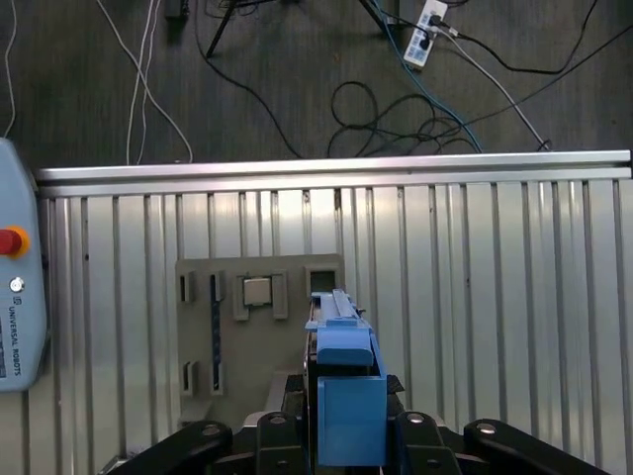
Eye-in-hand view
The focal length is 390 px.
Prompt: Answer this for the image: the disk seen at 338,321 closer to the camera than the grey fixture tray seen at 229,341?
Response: yep

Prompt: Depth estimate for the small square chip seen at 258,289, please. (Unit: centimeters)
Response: 47

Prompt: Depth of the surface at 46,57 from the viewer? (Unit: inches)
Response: 53

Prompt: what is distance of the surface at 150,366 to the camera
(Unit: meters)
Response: 0.49

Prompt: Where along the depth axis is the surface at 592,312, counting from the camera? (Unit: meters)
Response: 0.50

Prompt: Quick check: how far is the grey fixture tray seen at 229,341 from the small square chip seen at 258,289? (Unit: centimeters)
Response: 7

